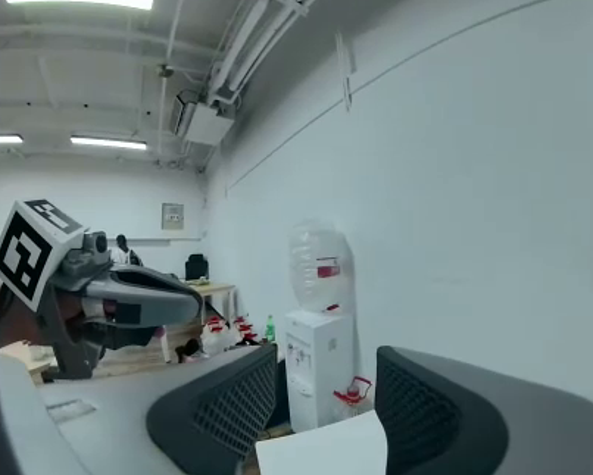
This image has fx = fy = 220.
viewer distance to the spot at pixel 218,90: 78.9 inches
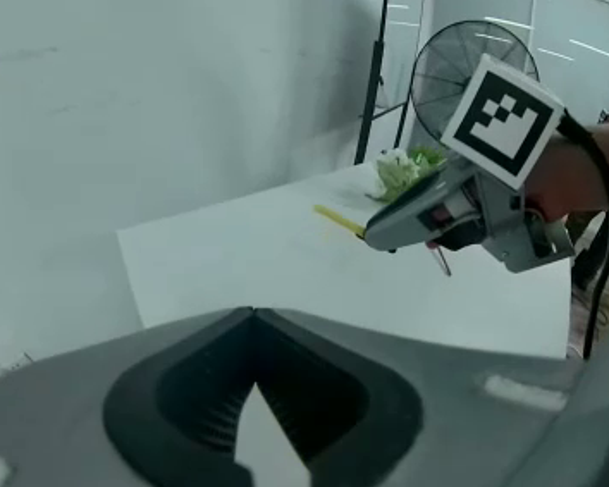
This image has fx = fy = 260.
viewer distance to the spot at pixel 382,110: 42.4 inches
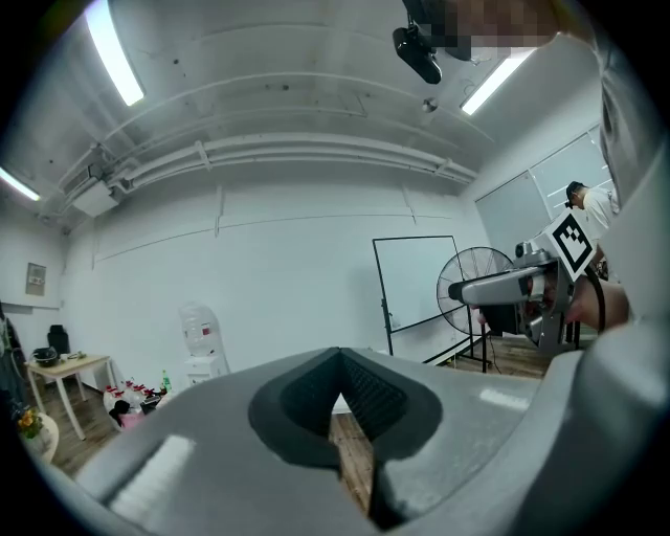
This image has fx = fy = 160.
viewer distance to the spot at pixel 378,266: 55.6 inches
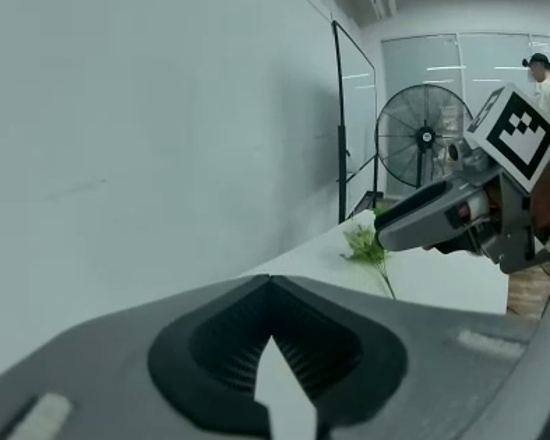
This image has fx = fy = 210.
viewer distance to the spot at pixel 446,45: 65.7 inches
